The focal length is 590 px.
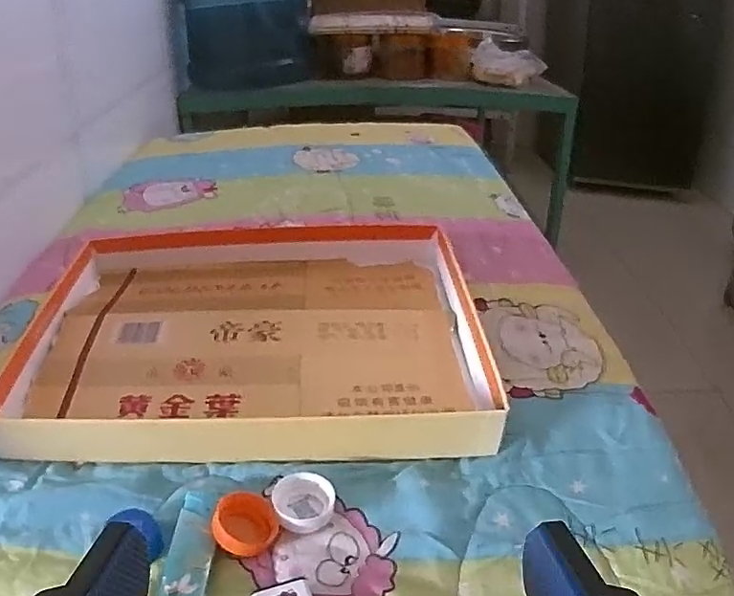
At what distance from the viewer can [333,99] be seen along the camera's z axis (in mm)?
1123

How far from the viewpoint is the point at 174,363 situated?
0.37 meters

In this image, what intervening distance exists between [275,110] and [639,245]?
122.8cm

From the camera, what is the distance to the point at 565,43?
1.99m

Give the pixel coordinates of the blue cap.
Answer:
(140, 526)

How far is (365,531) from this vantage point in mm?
265

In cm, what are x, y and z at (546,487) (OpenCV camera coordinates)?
(9.7, 9.8, 29.2)

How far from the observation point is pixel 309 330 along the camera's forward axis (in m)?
0.40

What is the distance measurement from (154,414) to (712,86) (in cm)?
248.8

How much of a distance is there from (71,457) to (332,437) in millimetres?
150

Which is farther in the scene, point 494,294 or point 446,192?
point 446,192

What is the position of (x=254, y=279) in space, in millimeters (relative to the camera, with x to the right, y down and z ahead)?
(-89, -15, 464)

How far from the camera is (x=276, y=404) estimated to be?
34.1 centimetres

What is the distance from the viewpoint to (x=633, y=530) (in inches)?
10.36

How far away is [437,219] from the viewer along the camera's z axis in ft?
1.90

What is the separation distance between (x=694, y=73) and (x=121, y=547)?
2.43 m

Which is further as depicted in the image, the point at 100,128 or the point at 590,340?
the point at 100,128

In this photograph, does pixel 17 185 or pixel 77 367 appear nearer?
pixel 77 367
